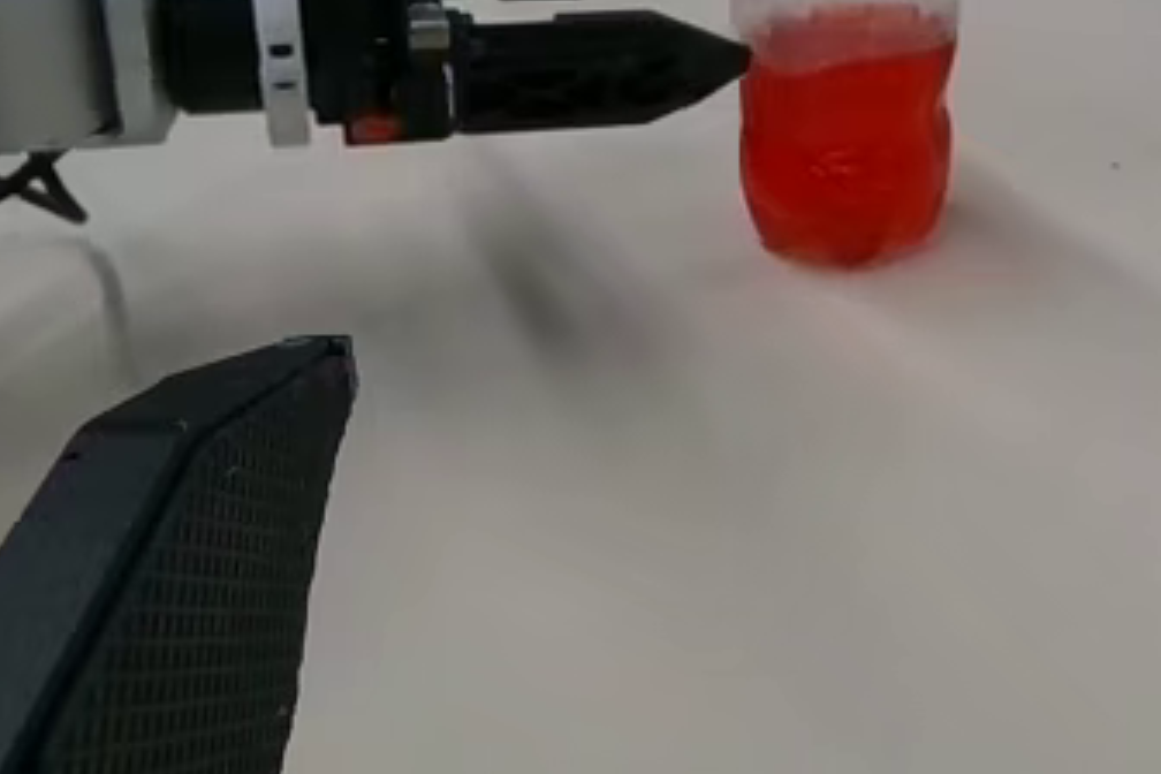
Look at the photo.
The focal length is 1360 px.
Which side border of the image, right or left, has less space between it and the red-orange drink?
right

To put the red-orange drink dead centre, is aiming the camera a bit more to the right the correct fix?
yes

